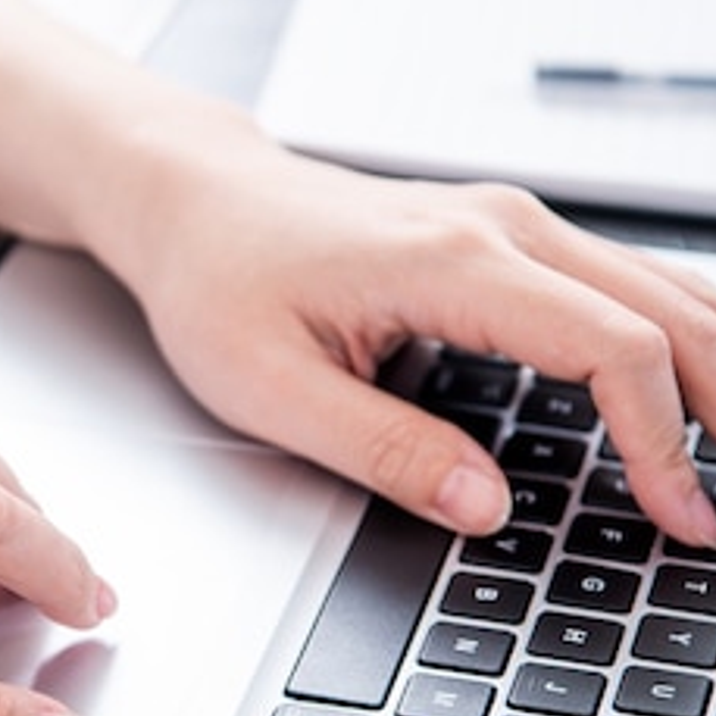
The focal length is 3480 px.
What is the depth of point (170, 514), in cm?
110.3
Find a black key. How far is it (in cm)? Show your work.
Position in the image: (370, 608)
Edge pixels: (326, 701), (414, 517)
Apparent span = √((414 - 326)² + (701 - 517)²) = 204 px
Real span ≈ 6.2 cm
Distance = focal length · real span / apparent span = 3480 · 6.2 / 204 = 105.8 cm
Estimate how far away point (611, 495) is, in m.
1.099
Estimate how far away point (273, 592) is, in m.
1.064
